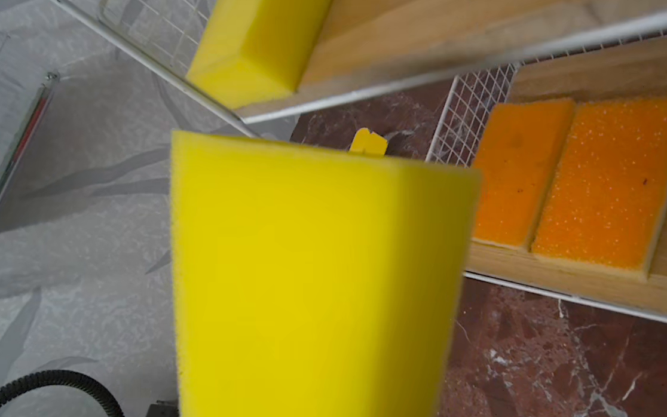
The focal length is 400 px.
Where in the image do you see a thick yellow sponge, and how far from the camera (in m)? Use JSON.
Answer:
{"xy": [311, 323], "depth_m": 0.077}

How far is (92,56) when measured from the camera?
1.979 ft

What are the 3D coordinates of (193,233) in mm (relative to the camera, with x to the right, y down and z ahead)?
(-36, 7, 103)

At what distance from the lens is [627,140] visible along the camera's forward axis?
286 millimetres

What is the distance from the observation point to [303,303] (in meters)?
0.078

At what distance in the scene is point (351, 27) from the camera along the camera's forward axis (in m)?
0.158

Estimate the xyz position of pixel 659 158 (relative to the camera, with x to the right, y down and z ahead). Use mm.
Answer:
(213, -29, 267)

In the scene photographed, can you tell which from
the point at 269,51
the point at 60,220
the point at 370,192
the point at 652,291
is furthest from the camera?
the point at 60,220

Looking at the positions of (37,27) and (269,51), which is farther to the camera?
(37,27)

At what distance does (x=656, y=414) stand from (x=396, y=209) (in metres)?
0.278

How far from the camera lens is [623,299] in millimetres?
261

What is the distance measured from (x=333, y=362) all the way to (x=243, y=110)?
0.168 metres

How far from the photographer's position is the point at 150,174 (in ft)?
2.190

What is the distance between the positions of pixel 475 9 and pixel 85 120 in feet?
2.104

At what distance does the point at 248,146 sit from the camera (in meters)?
0.088

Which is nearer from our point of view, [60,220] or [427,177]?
[427,177]

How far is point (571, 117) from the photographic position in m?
0.326

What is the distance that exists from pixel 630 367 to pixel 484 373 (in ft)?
0.330
